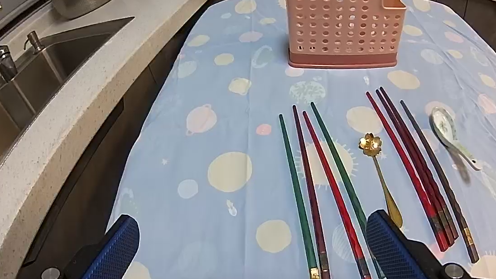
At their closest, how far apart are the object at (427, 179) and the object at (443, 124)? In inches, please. 1.4
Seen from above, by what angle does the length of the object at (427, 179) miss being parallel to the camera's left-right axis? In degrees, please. 86
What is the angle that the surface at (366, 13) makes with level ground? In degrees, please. 89
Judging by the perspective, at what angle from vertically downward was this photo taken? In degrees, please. 42
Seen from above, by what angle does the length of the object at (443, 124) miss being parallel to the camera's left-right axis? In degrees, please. 82
